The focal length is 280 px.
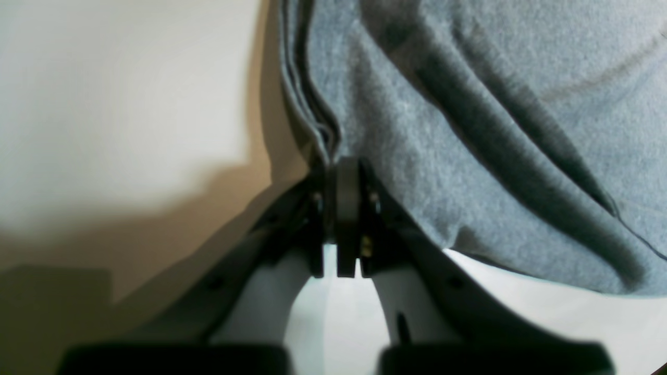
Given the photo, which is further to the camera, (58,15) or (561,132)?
(561,132)

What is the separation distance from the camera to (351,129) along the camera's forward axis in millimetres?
126

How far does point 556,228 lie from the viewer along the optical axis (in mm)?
176

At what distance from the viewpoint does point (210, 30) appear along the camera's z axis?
4.74 inches

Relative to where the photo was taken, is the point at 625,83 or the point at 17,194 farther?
the point at 625,83

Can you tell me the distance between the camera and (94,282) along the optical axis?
0.341 feet

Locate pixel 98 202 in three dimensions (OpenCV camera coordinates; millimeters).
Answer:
(-89, 4, 103)

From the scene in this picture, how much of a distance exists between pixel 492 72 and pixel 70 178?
20.6 cm

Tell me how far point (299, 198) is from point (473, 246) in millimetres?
108

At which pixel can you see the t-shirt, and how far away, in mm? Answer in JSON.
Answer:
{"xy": [469, 130], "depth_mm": 155}

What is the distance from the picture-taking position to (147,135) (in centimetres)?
11.0

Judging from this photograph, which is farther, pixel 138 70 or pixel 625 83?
pixel 625 83

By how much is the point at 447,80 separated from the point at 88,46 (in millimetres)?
155

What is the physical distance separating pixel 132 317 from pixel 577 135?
0.269 m

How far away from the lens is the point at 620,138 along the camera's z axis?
205 mm

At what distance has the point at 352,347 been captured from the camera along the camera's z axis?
139 mm

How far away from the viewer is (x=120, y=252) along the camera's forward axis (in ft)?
0.351

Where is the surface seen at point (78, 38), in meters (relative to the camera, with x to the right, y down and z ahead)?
(-0.097, -0.057, 0.103)
